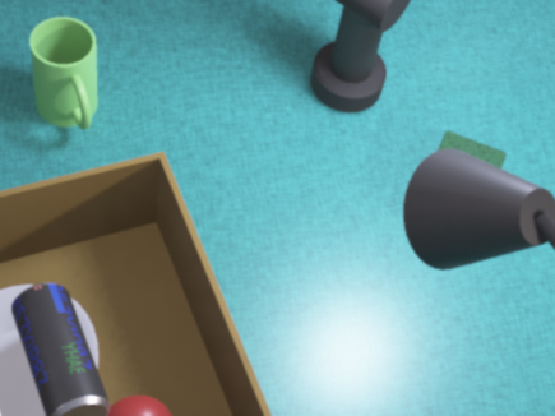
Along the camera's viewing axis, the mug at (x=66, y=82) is 1.204 m out.
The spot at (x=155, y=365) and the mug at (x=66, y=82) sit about 0.306 m from each other.
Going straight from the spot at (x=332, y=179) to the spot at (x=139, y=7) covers 0.314 m.
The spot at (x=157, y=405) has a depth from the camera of 1.043 m.
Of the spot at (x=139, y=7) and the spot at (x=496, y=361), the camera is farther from the spot at (x=139, y=7).
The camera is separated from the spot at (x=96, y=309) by 1.152 m.
